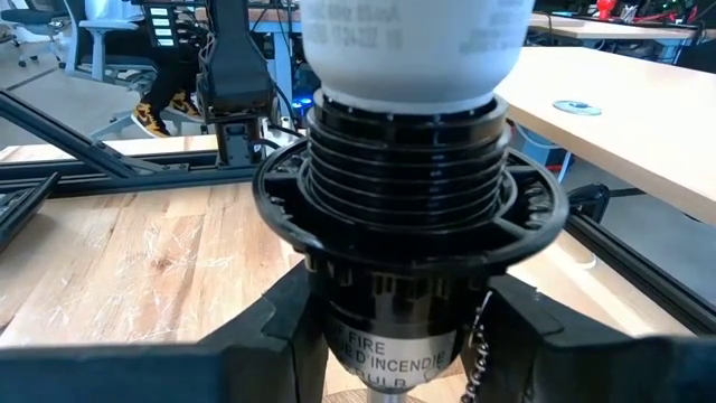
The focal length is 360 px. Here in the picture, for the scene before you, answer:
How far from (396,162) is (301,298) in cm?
3.3

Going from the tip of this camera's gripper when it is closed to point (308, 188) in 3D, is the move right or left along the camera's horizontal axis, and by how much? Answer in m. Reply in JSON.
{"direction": "left", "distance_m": 0.021}

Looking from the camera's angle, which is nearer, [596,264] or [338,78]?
[338,78]

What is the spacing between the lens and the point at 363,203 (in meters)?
0.066

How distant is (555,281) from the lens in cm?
33.7

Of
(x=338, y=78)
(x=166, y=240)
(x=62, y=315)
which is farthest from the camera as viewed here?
(x=166, y=240)

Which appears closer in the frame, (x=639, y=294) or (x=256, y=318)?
(x=256, y=318)

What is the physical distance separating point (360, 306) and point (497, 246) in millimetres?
29

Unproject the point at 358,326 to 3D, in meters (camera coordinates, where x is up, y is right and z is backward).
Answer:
(-0.025, 0.000, -0.075)

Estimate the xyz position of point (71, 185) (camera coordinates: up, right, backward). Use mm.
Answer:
(22, -316, -394)

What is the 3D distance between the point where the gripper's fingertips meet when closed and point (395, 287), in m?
0.042

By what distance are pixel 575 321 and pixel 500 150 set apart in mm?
33

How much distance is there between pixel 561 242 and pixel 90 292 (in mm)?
453

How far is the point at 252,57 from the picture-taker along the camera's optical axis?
39.2 cm

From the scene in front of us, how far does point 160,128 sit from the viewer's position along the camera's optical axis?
119.6 cm

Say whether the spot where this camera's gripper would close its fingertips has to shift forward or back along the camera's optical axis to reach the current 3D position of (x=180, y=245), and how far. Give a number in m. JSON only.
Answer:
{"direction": "forward", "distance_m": 0.239}

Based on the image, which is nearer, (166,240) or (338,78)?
(338,78)

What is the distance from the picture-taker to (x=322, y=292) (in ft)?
0.249

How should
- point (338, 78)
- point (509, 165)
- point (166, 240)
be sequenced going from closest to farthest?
point (338, 78), point (509, 165), point (166, 240)

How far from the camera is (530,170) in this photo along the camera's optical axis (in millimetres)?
82

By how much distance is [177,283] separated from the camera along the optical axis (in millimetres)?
308

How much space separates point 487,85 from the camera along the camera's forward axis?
0.202 ft

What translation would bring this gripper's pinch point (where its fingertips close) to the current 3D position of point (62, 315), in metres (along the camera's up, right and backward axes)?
(-0.066, -0.238, -0.166)

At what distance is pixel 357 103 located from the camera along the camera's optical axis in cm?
6.4

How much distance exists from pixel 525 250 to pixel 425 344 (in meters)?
0.029

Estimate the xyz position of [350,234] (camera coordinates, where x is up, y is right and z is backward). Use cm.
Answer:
(-0.5, -0.1, -6.7)

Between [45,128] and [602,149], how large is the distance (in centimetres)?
64.1
